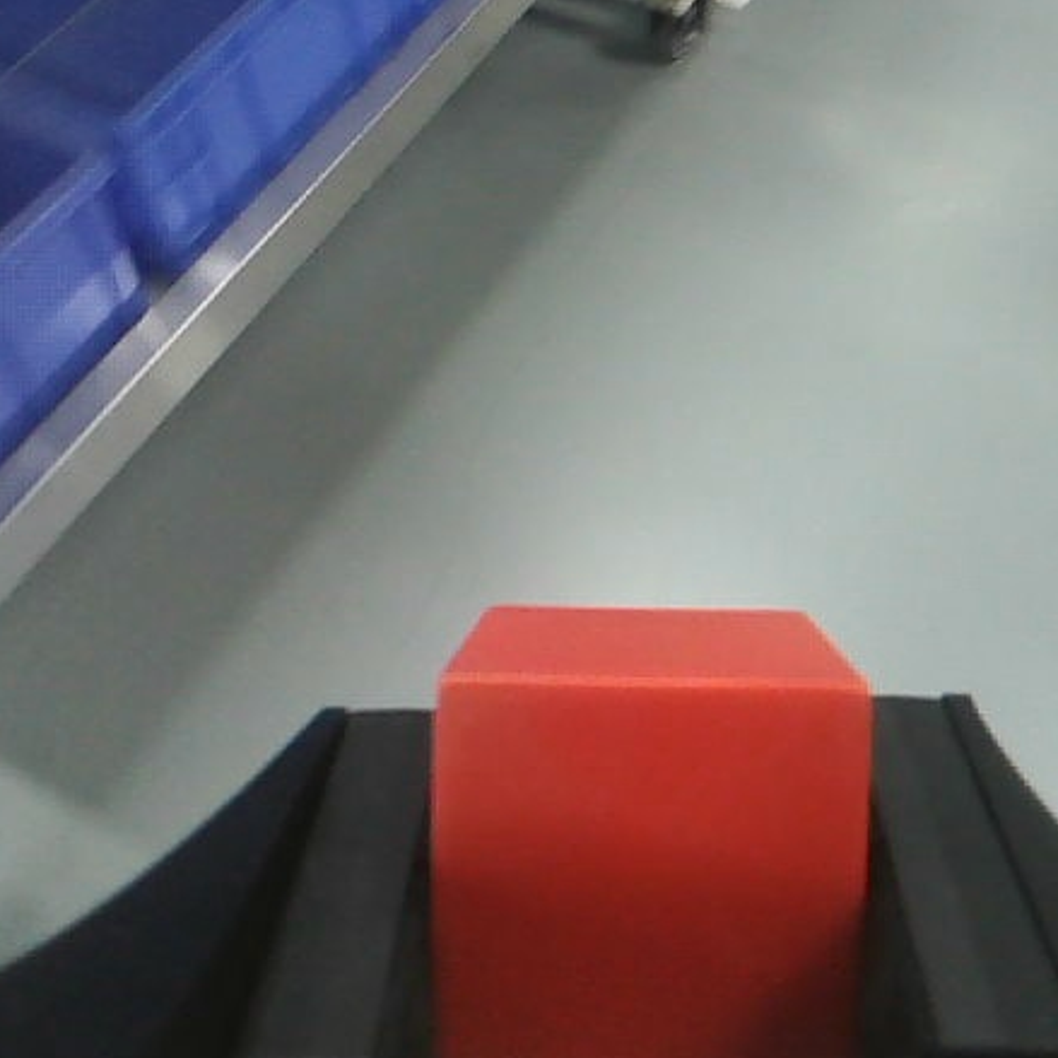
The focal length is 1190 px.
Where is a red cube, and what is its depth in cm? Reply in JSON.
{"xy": [654, 774], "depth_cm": 10.0}
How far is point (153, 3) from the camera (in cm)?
114.8
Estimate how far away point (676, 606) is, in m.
1.25
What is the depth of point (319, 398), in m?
1.37
